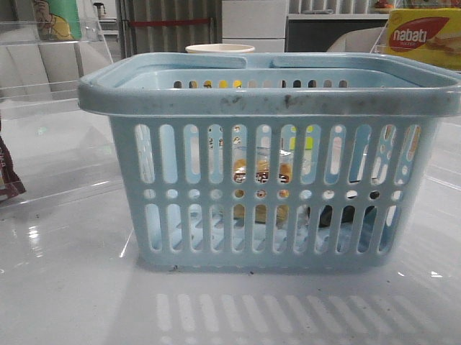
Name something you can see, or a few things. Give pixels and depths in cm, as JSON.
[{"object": "yellow popcorn paper cup", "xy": [217, 48], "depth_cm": 68.0}, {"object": "yellow nabati wafer box", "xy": [429, 35], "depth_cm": 59.1}, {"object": "clear acrylic right shelf", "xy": [380, 47], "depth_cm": 66.6}, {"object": "clear acrylic display shelf", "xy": [60, 147], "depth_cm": 66.4}, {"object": "grey armchair", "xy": [363, 39], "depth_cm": 162.8}]
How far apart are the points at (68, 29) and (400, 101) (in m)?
0.534
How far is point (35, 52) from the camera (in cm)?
158.1
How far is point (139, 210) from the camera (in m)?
0.316
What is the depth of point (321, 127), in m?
0.272
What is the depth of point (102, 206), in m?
0.463
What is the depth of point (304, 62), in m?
0.446
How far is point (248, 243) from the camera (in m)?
0.326
